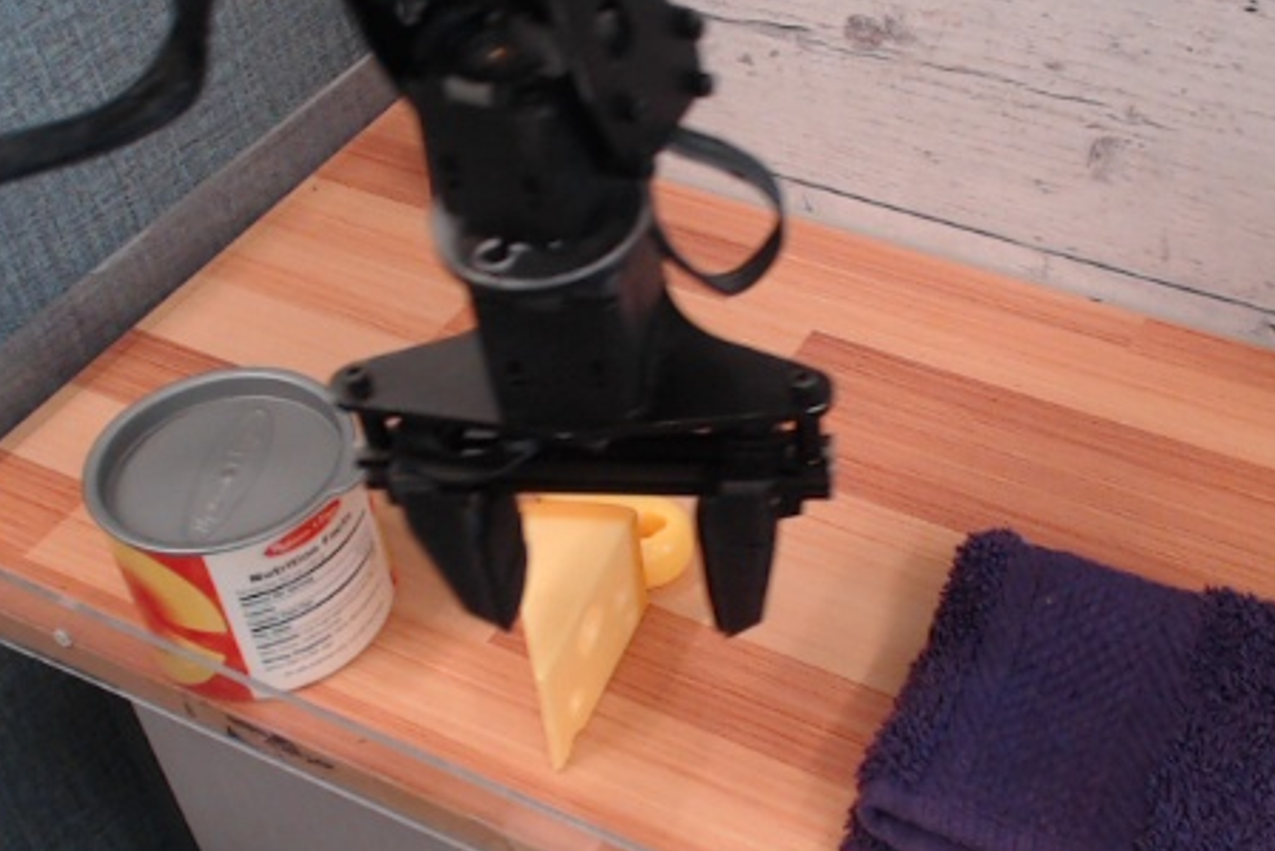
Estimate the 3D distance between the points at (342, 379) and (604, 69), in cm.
10.7
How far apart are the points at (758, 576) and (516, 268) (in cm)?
9.5
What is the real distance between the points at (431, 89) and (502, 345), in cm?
5.6
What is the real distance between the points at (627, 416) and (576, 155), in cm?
6.2
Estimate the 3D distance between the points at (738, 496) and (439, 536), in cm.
6.8
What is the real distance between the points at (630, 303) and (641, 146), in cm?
4.0
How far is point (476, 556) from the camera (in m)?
0.375
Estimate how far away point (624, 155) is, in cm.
29.8
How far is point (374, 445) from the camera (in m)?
0.368
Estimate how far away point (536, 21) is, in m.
0.298
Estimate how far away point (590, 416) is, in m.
0.343
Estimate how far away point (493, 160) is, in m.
0.298
